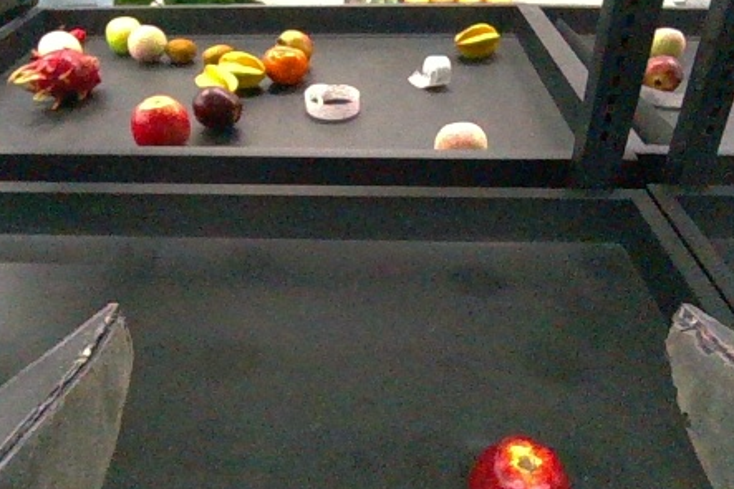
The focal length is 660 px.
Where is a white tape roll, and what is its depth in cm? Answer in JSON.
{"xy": [327, 101], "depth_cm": 119.4}
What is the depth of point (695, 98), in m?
0.819
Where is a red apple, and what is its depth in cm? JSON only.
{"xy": [158, 118], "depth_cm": 103.1}
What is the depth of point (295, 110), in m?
1.205
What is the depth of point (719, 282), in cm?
68.6
